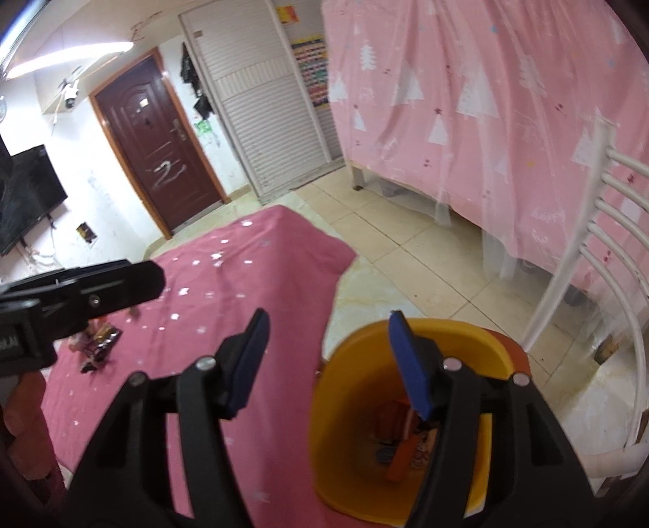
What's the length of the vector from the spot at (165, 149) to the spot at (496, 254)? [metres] ~2.93 metres
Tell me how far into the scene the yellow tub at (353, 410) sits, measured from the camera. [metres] ~0.32 metres
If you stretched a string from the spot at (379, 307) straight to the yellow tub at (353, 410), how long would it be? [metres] ~0.77 metres
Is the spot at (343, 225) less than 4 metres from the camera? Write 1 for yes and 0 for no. 1
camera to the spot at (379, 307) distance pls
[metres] ~1.07 metres
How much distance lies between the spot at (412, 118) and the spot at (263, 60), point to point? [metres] ~1.42 metres
